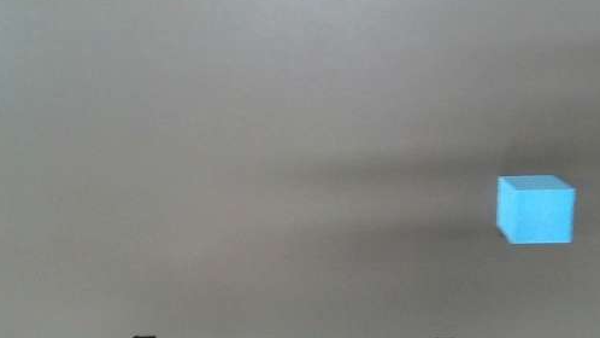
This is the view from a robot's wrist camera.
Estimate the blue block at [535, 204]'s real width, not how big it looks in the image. approx. 7.7 cm
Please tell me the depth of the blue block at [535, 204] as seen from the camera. approx. 49.1 cm
